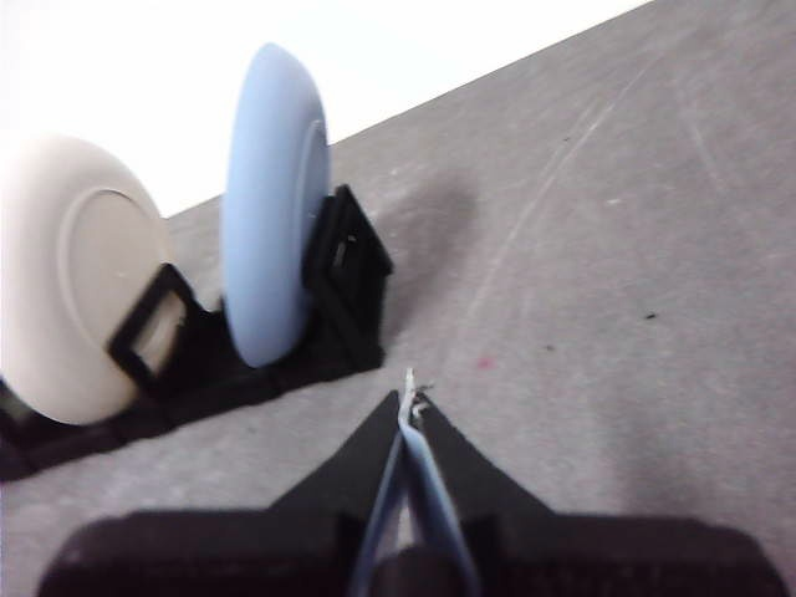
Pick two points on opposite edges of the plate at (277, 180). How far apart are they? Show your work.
Physical span ~ 18.1 cm
Edge pixels: (249, 364), (295, 59)
Apparent span = sqrt((295 - 249)**2 + (364 - 59)**2) = 308 px
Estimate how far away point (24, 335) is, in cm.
32.2
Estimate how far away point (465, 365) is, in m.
0.324
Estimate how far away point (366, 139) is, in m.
0.727
